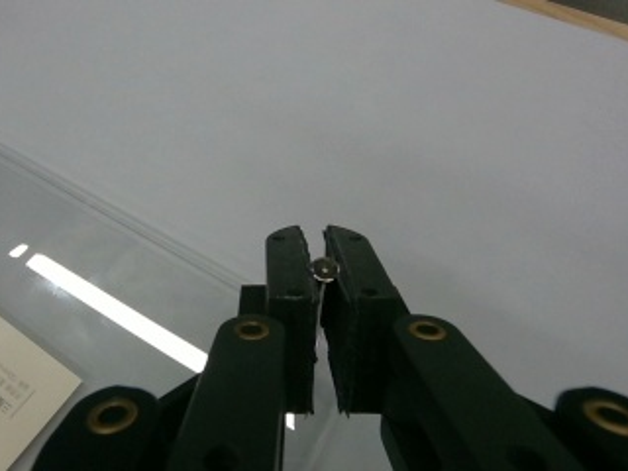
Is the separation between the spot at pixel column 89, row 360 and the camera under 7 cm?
nope
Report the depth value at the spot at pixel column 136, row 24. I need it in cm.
22.7 cm
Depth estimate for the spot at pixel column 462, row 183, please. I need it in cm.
18.9 cm
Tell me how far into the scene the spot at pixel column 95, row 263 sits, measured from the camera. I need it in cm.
15.0 cm
